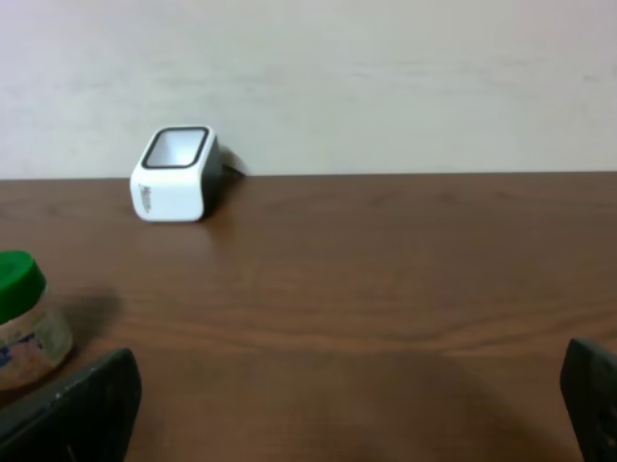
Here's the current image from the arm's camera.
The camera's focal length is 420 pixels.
From the fingertips, the distance to the jar comes to 29.5 centimetres.
